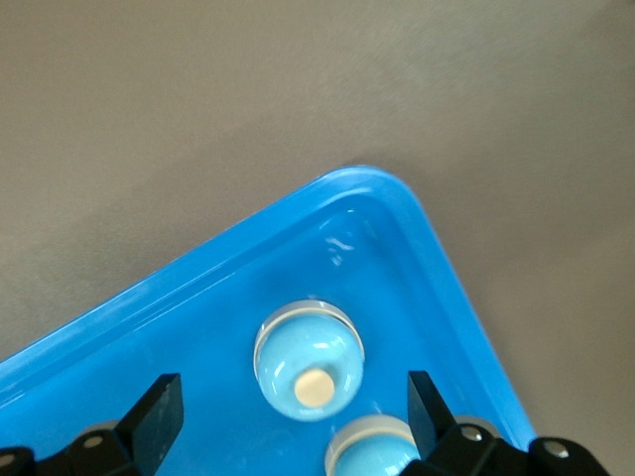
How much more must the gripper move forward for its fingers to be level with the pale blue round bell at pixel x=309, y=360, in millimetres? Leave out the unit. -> 28
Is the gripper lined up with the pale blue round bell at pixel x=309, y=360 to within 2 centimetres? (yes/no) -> Yes
